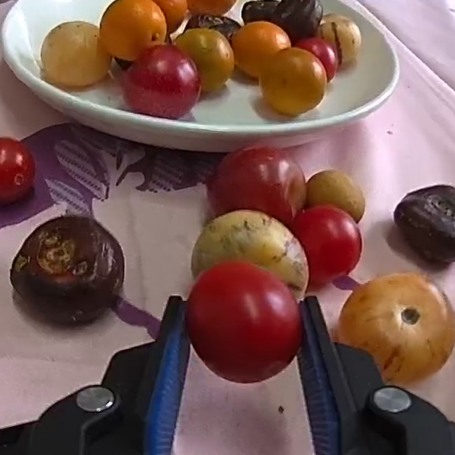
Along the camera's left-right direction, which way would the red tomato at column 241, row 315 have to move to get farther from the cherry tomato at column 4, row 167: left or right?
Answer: right
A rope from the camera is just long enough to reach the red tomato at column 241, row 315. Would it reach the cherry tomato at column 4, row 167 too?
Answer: no
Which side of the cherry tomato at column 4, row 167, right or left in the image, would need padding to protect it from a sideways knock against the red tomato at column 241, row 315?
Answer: right
